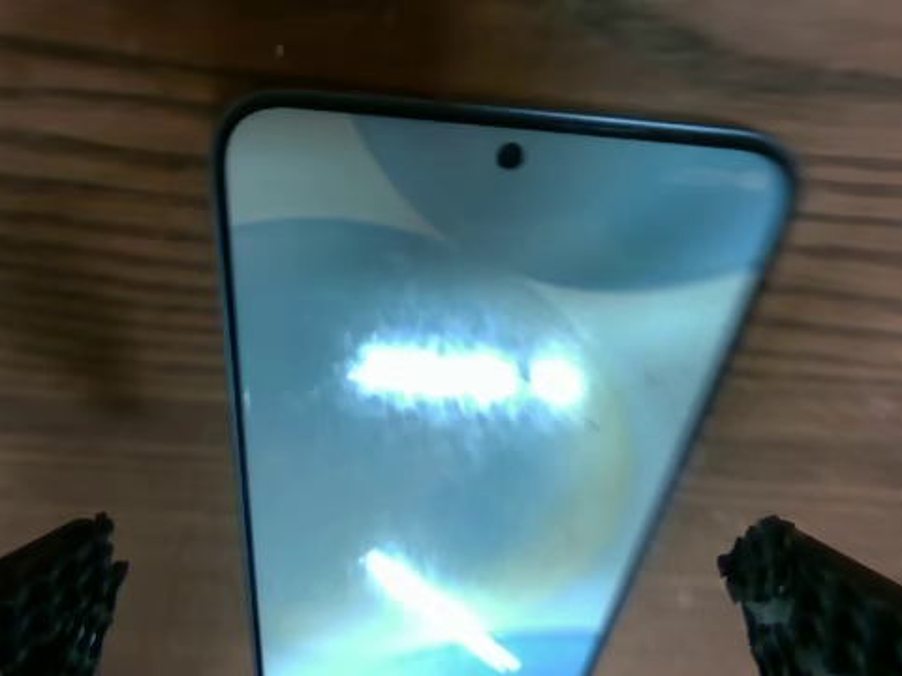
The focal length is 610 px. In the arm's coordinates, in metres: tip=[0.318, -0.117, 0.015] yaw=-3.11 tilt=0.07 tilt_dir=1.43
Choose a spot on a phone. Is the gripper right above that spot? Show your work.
Phone: at (493, 260)
Spot straight below the gripper: (401, 451)
Error right in the image ≈ 0.013 m
Error up in the image ≈ 0.040 m
Image right, in the arm's axes = (cos(yaw), sin(yaw)) = (cos(-3.11), sin(-3.11)) = (-1.000, -0.032)
Image up, in the arm's axes = (-sin(yaw), cos(yaw)) = (0.032, -1.000)
Move = error right × image right + error up × image up = 0.013 × (-1.000, -0.032) + 0.040 × (0.032, -1.000) = (-0.012, -0.040) m
Target = tip + move = (0.318, -0.117) + (-0.012, -0.040) = (0.306, -0.157) m
Distance to move = √((-0.012)² + (-0.040)²) = 0.042 m
Lined up (within 0.02 m)? 0.042 ≥ 0.02, so no
